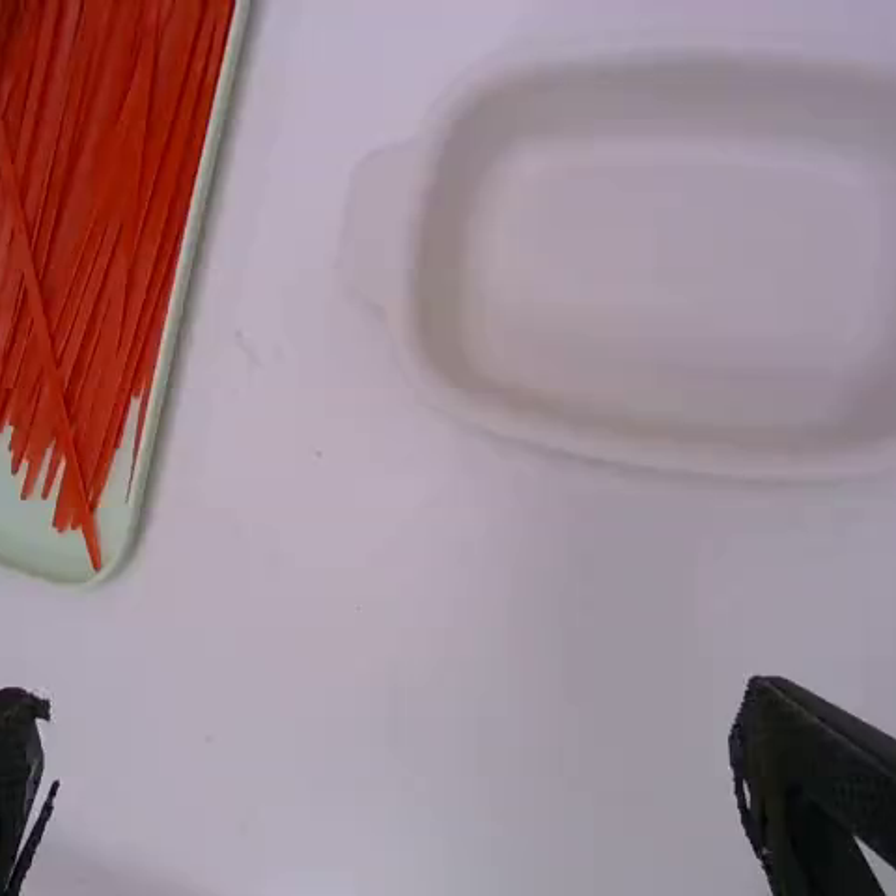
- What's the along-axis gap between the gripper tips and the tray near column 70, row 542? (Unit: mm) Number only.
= 226
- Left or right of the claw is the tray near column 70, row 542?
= left
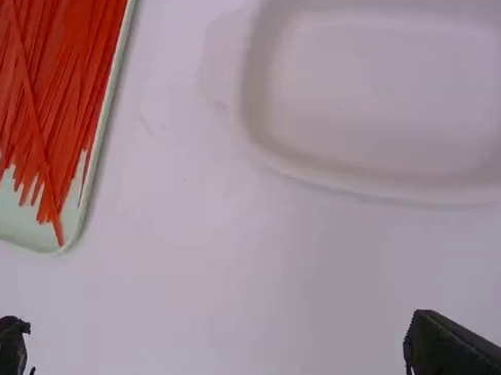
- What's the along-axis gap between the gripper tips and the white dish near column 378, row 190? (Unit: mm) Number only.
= 151
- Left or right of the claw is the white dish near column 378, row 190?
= right
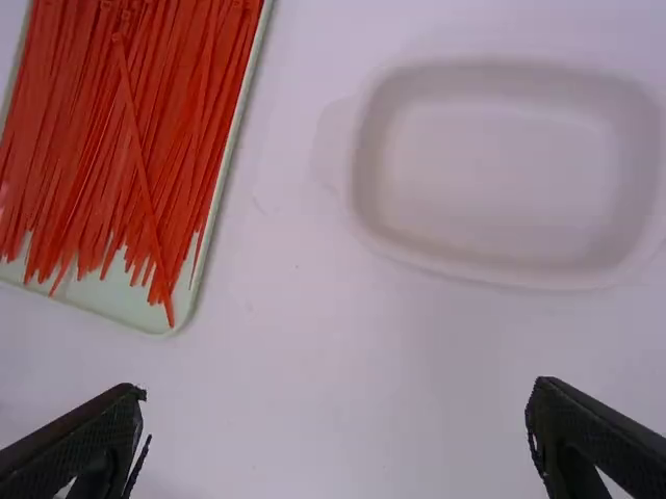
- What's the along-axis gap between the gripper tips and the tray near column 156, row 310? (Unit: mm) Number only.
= 224
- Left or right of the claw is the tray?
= left
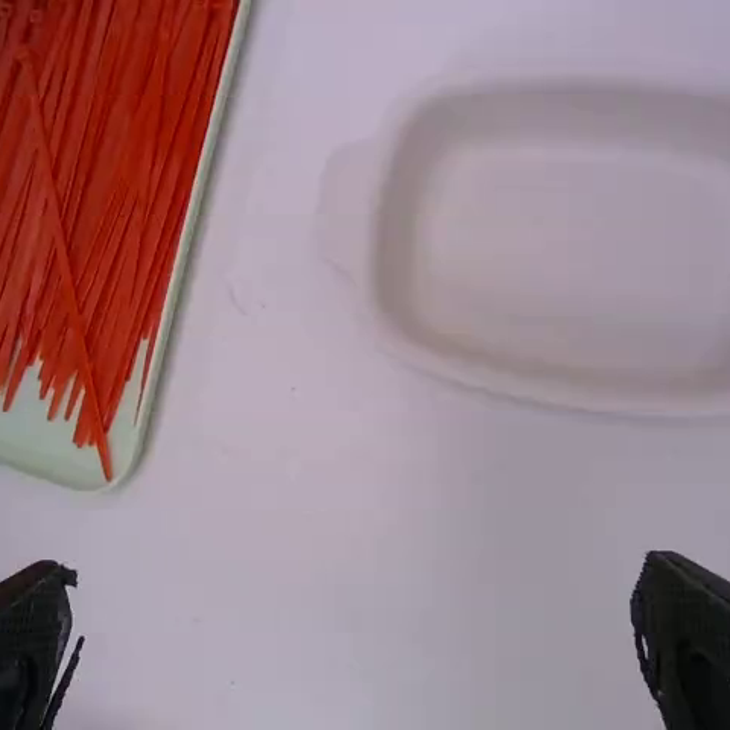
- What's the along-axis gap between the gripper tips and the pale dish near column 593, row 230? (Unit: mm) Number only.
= 216
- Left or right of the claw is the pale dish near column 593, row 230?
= right
